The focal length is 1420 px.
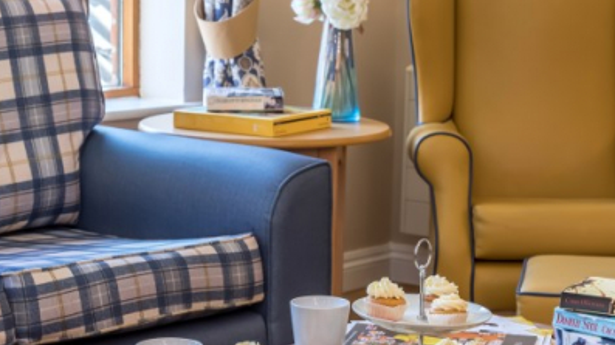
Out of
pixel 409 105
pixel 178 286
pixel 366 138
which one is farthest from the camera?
pixel 409 105

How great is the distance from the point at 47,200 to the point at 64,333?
1.89 ft

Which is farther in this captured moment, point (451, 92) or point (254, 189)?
point (451, 92)

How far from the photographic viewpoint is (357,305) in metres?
2.09

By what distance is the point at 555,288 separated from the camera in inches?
109

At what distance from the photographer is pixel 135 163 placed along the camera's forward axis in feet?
9.58

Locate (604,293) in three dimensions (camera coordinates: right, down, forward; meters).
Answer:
(0.45, 0.18, 2.17)

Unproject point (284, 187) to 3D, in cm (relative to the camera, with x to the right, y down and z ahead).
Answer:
(-4, 3, 267)

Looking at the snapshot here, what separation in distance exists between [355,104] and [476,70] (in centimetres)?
39

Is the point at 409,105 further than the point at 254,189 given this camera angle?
Yes

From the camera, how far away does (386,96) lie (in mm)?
4470

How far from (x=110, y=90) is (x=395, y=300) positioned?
2005 millimetres

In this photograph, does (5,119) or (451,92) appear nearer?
(5,119)

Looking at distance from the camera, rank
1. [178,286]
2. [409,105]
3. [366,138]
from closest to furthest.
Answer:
[178,286]
[366,138]
[409,105]

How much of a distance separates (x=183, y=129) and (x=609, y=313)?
4.70 feet

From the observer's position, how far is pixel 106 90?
3.89 meters

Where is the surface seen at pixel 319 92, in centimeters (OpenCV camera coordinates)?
(3, -20, 351)

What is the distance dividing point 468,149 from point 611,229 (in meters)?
0.38

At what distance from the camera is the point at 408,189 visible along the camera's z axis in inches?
173

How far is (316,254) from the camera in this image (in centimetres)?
275

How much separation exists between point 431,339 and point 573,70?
1655mm

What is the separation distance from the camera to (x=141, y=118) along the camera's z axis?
3.79 meters

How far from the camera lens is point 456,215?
10.8 ft
